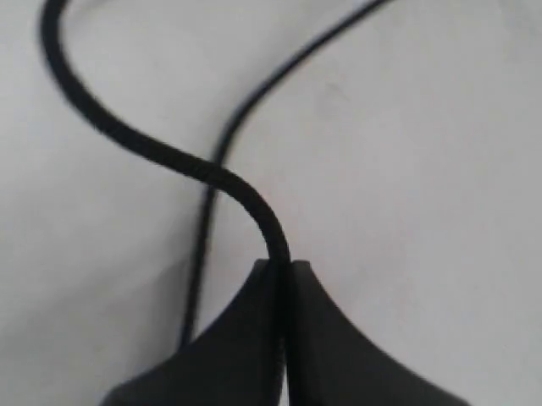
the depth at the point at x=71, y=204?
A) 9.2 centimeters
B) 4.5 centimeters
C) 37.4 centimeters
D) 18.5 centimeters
D
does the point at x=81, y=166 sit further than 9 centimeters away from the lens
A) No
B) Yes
B
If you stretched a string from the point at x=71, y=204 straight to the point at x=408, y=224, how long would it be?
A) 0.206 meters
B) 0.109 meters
A
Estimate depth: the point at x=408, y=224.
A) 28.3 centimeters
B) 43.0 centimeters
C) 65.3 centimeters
A
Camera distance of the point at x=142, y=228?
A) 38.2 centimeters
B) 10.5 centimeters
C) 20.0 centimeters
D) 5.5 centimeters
C
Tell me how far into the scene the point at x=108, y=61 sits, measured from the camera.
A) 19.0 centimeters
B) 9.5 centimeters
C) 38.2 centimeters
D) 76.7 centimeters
A
